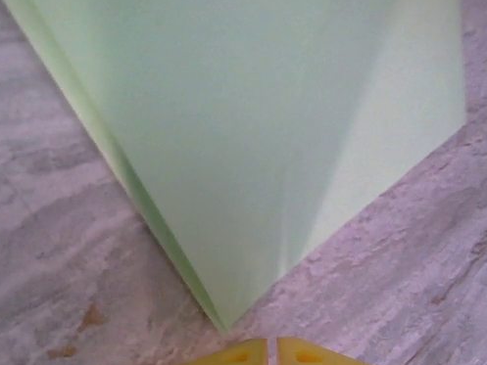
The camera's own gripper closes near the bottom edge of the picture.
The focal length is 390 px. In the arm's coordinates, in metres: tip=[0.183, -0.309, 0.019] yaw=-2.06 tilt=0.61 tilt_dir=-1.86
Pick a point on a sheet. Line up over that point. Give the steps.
Sheet: pixel (260, 125)
Spot straight below the gripper: (256, 345)
Offset right in the picture ≈ 0.001 m
Offset up in the picture ≈ 0.055 m
Picture right, in the arm's axes = (cos(yaw), sin(yaw)) = (cos(-2.06), sin(-2.06)) = (-0.470, -0.883)
Picture up, in the arm's axes = (-sin(yaw), cos(yaw)) = (0.883, -0.470)
Move = offset right · picture right + offset up · picture up = 0.001 · (-0.470, -0.883) + 0.055 · (0.883, -0.470) = (0.048, -0.027) m
New position = tip + move = (0.183, -0.309) + (0.048, -0.027) = (0.231, -0.336) m
Length of the move = √(0.048² + (-0.027)²) = 0.055 m
Lined up to begin with (within 0.02 m)? 0.055 ≥ 0.02, so no
